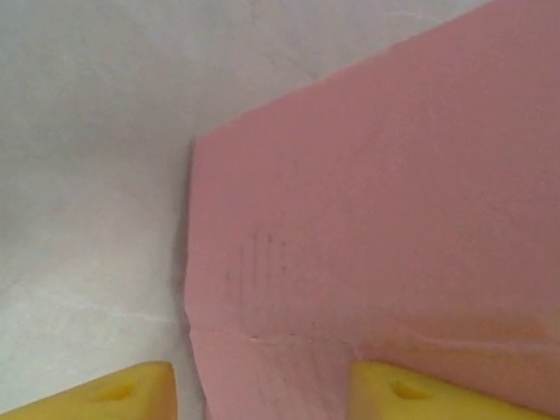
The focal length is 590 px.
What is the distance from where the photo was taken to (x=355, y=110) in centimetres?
9.9

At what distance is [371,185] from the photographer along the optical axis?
0.094 metres

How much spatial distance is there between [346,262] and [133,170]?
58 mm

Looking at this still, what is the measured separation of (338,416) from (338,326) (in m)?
0.016

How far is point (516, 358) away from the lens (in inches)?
3.03

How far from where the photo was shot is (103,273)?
12.9 cm

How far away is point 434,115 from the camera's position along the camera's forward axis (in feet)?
0.283

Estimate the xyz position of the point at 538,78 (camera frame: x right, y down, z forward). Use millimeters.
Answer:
(33, -17, 74)

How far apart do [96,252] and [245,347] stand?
3.9cm

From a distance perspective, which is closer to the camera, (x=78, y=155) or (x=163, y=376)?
(x=163, y=376)

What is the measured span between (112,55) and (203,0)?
0.028 meters

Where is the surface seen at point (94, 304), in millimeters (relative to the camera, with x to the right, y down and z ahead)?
(-41, 21, 128)

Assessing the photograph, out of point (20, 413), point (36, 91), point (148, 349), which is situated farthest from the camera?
point (148, 349)

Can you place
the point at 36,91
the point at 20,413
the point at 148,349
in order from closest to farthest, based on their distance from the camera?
the point at 20,413 → the point at 36,91 → the point at 148,349

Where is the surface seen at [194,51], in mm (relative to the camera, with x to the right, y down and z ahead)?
(-21, -38, 137)

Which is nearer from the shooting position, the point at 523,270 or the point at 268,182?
the point at 523,270

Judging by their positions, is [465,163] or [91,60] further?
[91,60]

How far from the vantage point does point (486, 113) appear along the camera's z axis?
80 mm

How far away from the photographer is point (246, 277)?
116mm

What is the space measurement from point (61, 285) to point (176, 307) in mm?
28

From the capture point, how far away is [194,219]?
0.134 meters

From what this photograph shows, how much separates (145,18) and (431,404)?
0.099m

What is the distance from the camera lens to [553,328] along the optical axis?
72mm
